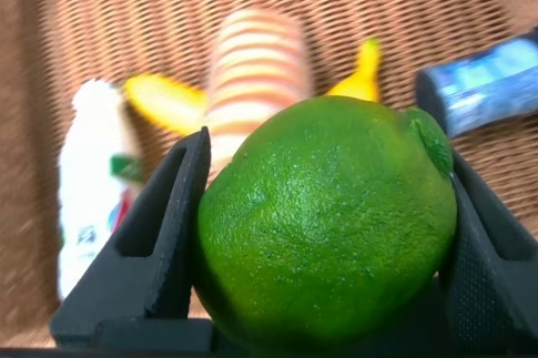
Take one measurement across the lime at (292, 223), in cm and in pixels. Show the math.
Actual size: about 6.6 cm
Opposite edges: (198, 223), (455, 223)
Apparent size = 455 - 198 = 257 px
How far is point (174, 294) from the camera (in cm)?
8.4
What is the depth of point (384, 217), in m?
0.08
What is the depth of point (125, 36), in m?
0.30
